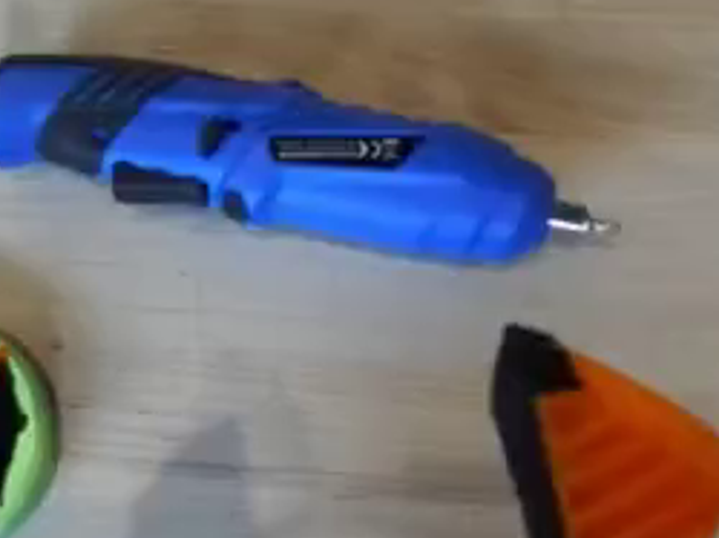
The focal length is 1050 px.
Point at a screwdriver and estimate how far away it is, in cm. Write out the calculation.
Position in the image: (266, 159)
Edge pixels: (280, 229), (307, 88)
Apparent size = √((307 − 280)² + (229 − 88)²) = 144 px
Physical size ≈ 5.2 cm
Depth = focal length × physical size ÷ apparent size = 1050 × 5.2 ÷ 144 = 37.9 cm
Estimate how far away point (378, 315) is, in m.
0.391
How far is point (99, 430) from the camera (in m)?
0.390
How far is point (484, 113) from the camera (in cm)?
40.4
